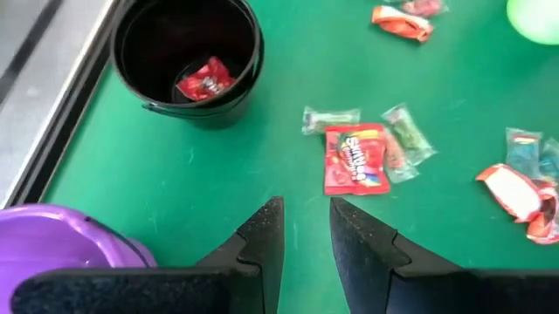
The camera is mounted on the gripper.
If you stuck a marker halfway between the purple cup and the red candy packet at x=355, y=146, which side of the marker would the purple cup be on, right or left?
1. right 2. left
2.
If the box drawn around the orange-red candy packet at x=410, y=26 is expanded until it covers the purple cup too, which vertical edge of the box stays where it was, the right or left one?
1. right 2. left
1.
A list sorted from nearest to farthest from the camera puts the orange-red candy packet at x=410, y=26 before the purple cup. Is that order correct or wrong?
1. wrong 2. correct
1.
